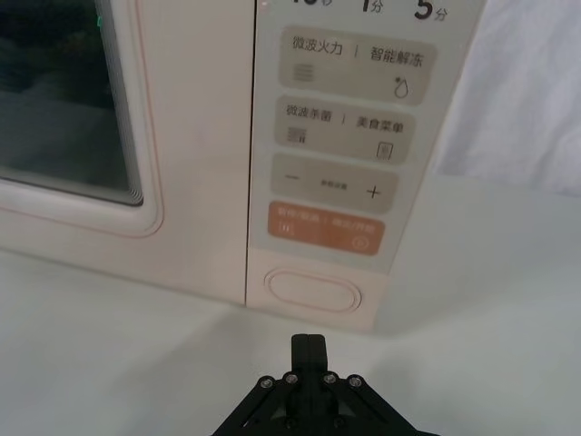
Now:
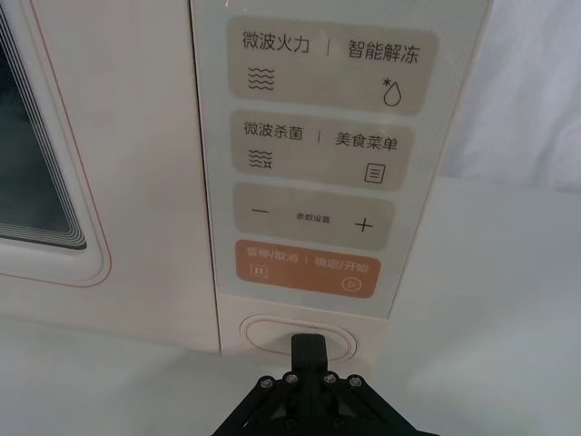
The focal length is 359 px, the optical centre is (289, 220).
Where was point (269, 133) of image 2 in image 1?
[305, 114]
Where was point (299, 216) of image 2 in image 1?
[322, 183]
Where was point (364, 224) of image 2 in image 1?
[374, 192]
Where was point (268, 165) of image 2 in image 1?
[302, 140]
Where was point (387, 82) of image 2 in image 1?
[398, 79]
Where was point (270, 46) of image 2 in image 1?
[313, 48]
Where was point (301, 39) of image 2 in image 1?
[336, 44]
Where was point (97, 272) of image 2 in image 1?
[150, 225]
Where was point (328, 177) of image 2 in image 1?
[348, 152]
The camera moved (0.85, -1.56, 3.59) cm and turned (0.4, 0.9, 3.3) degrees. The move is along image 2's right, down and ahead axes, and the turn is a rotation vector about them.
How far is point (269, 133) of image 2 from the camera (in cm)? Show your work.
Same point in image 1: (305, 114)
Lens distortion: small
Corrected for the turn = (305, 114) rotated by (-0.4, -0.9, -3.3) degrees = (293, 116)
Parallax in x = 293 − 269 = 24 px
Pixels from centre = 293 − 289 = 4 px
Depth = (focal length × move right − pixels from centre × move ahead) / parallax = (359 × 0.85 − 4 × 3.59) / 24 = (305.15 − 14.36) / 24 = 290.79 / 24 = 12.1 cm
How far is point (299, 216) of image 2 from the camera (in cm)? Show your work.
Same point in image 1: (322, 183)
Lens distortion: small
Corrected for the turn = (322, 183) rotated by (-0.4, -0.9, -3.3) degrees = (314, 184)
Parallax in y = 184 − 216 = -32 px
Pixels from centre = 184 − 220 = -36 px
Depth = (focal length × move down − pixels from centre × move ahead) / parallax = (359 × (-1.56) − (-36) × 3.59) / (-32) = (-560.04 − (-129.24)) / (-32) = -430.8 / (-32) = 13.5 cm
